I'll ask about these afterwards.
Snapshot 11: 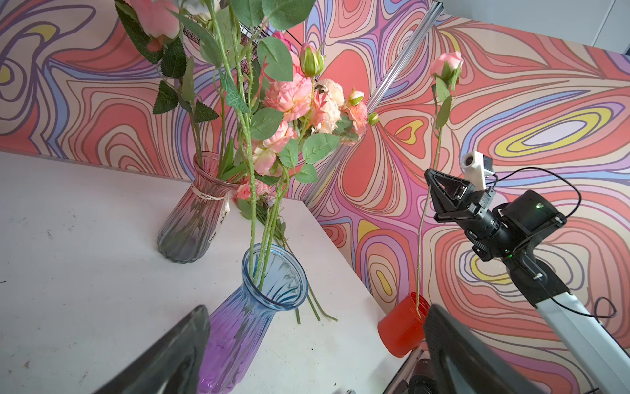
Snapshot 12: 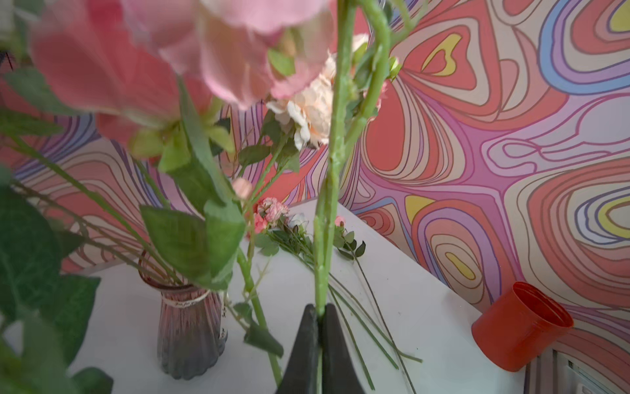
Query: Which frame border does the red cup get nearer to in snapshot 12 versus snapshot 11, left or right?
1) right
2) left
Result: 1
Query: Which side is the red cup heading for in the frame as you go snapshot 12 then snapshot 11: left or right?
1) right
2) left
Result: 2
